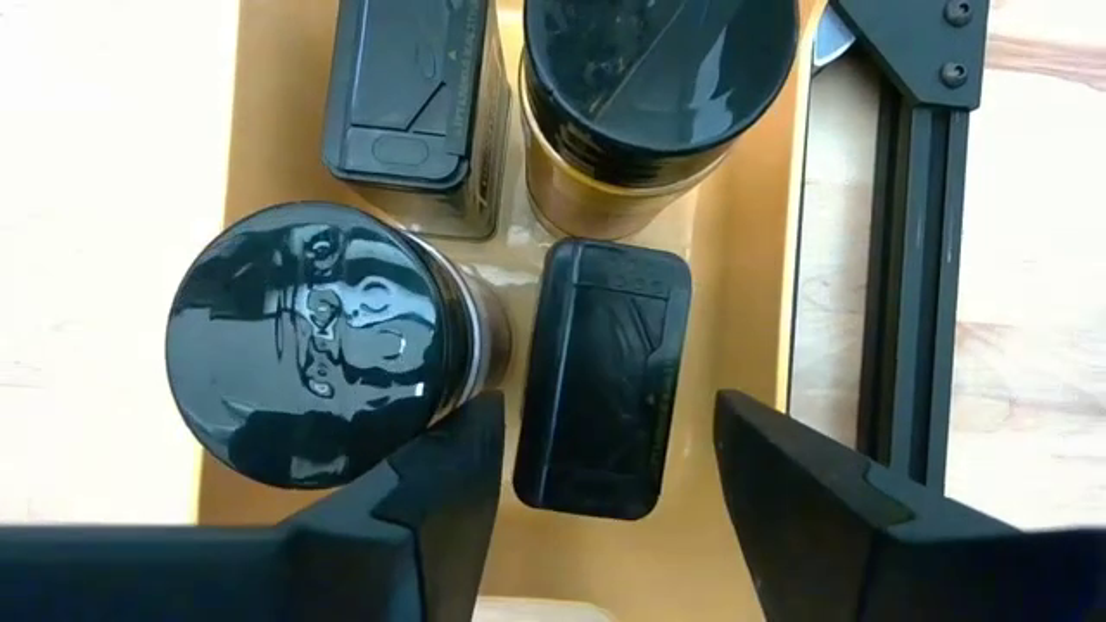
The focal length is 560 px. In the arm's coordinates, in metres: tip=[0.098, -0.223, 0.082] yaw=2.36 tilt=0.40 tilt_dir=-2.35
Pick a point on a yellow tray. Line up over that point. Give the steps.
Yellow tray: pixel (757, 260)
Spot straight below the gripper: (608, 408)
Gap right in the picture ≈ 0.050 m
Gap up in the picture ≈ 0.037 m
Picture right, in the arm's axes = (cos(yaw), sin(yaw)) = (cos(2.36), sin(2.36)) = (-0.710, 0.704)
Picture up, in the arm's axes = (-sin(yaw), cos(yaw)) = (-0.704, -0.710)
Move = gap right × picture right + gap up × picture up = 0.050 × (-0.710, 0.704) + 0.037 × (-0.704, -0.710) = (-0.062, 0.009) m
Goal = tip + move = (0.098, -0.223) + (-0.062, 0.009) = (0.036, -0.214) m
Length of the move = √((-0.062)² + 0.009²) = 0.063 m
Lined up already (within 0.02 m)? 0.063 ≥ 0.02, so no
